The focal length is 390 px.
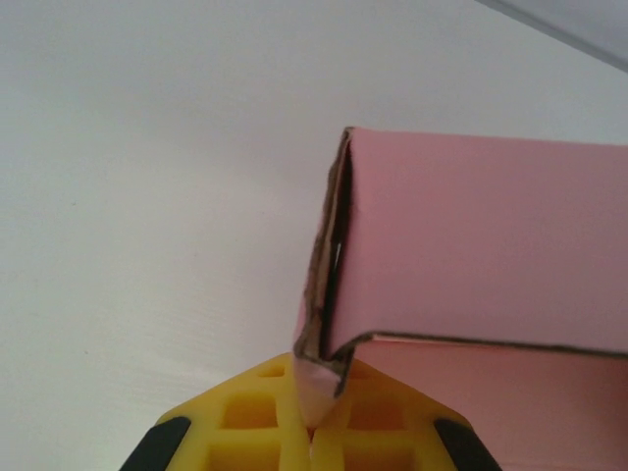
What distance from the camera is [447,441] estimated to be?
58mm

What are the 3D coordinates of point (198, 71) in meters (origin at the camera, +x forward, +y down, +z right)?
(0.281, -0.121, -0.082)

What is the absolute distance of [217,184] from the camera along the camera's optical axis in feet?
0.903

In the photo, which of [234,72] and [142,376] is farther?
[234,72]

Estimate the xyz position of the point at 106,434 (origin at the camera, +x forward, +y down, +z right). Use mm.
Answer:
(233, 121, -125)

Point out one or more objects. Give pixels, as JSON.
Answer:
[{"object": "paper box", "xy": [471, 245]}]

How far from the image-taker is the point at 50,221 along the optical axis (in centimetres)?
24.5

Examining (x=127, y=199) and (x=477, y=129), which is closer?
(x=127, y=199)

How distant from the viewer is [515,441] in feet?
0.480

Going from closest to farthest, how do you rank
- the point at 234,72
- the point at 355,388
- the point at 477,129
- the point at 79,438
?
the point at 355,388 < the point at 79,438 < the point at 234,72 < the point at 477,129

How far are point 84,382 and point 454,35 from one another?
15.77 inches

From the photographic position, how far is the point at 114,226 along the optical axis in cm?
25.4

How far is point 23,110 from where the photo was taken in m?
0.248

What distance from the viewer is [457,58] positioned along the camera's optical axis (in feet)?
1.131

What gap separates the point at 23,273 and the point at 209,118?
157 mm

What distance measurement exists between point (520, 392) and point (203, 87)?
26.8 cm

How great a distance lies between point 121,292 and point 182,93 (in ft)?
0.477

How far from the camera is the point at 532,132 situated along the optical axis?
0.357 m
